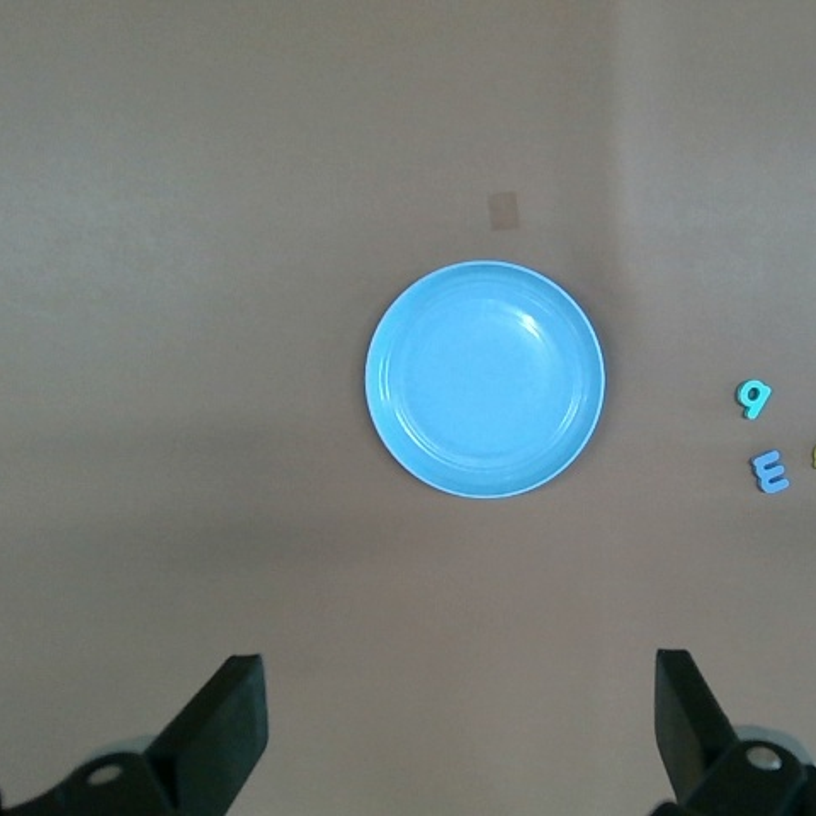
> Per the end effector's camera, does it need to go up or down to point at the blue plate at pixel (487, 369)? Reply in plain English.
Up, as the camera sees it.
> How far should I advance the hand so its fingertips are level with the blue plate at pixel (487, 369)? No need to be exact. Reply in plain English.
Something like 41 centimeters.
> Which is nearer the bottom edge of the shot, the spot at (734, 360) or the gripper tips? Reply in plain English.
The gripper tips are closer to the bottom edge than the spot at (734, 360).
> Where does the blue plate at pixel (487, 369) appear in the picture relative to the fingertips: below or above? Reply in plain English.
The blue plate at pixel (487, 369) appears above the fingertips in the picture.
